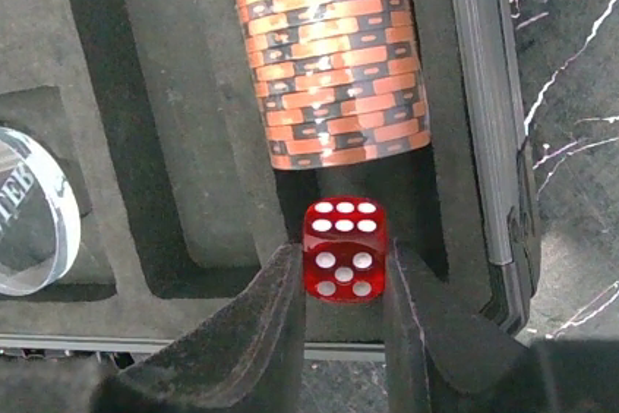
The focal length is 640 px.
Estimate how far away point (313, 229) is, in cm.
14.4
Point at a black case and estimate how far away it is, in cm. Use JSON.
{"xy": [63, 37], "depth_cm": 17.6}
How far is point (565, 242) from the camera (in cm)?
19.3
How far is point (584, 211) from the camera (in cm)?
18.9
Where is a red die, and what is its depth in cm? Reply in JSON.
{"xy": [343, 221], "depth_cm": 14.3}
